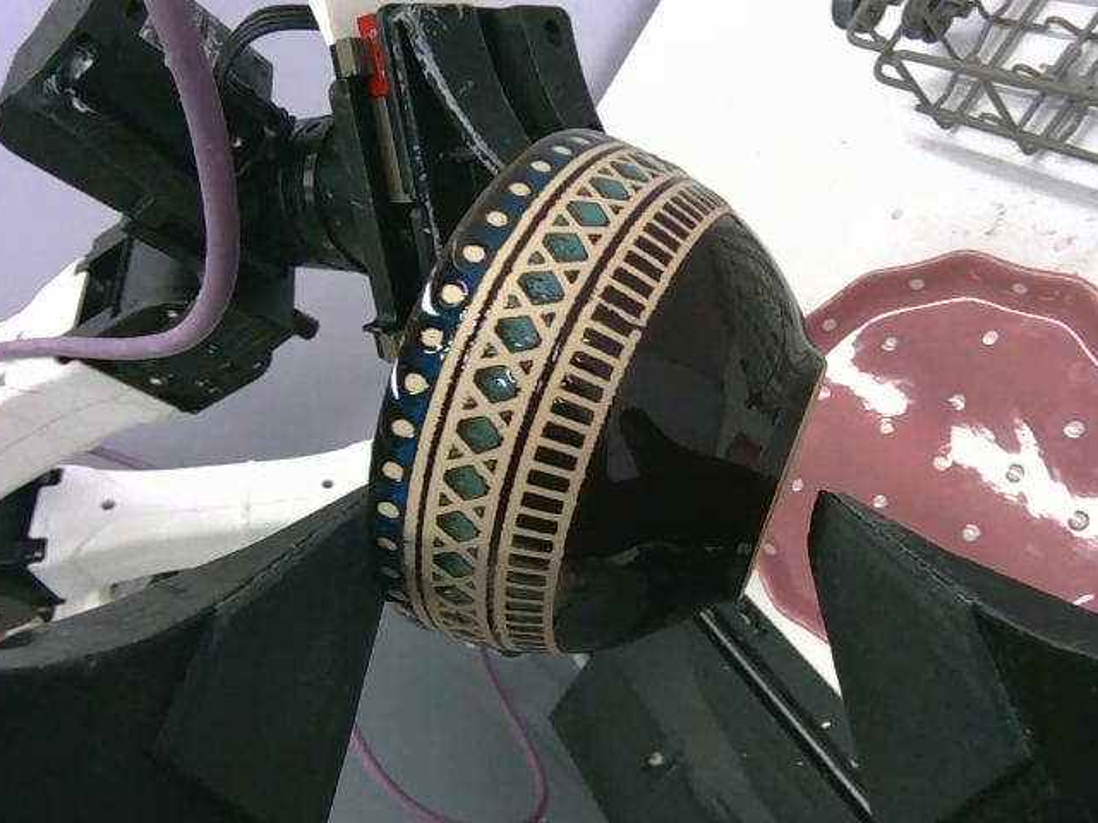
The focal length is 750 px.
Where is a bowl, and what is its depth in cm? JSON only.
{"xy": [616, 395], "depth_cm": 11.3}
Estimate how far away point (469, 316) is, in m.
0.112
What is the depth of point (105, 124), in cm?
22.0
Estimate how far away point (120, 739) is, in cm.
6.6
